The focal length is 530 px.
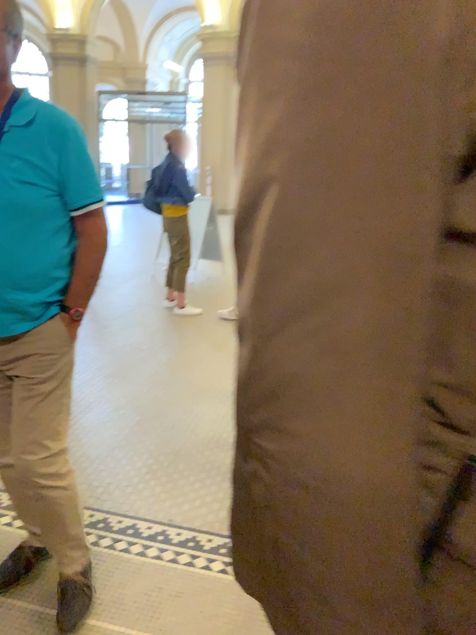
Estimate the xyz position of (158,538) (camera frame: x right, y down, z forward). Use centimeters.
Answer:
(-31, 85, 202)

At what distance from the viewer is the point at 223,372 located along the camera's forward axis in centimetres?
363

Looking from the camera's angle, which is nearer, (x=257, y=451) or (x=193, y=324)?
(x=257, y=451)

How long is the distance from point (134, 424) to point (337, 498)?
2626mm

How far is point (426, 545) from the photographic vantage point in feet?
1.43

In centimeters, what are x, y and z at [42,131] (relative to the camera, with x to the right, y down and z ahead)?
(-52, -49, 140)

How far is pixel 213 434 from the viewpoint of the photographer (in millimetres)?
2805

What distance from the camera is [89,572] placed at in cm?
177

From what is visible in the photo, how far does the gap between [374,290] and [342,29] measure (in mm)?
164

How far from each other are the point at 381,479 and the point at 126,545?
186 centimetres

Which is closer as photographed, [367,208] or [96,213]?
[367,208]

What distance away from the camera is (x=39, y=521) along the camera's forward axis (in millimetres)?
1896

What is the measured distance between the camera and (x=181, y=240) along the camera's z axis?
492 cm

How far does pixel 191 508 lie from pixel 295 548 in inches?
75.5

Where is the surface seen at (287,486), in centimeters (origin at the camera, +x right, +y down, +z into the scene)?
(4, 13, 40)

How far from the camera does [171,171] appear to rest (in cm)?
462

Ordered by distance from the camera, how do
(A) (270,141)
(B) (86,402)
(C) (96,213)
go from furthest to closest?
(B) (86,402)
(C) (96,213)
(A) (270,141)

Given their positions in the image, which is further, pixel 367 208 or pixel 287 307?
pixel 287 307

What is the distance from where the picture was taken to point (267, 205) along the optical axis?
1.22 feet

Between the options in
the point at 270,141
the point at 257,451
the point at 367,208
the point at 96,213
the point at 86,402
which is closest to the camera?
the point at 367,208

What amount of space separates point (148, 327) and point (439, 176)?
427cm

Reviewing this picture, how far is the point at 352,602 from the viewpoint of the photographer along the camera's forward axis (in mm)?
388

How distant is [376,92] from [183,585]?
1.84 meters
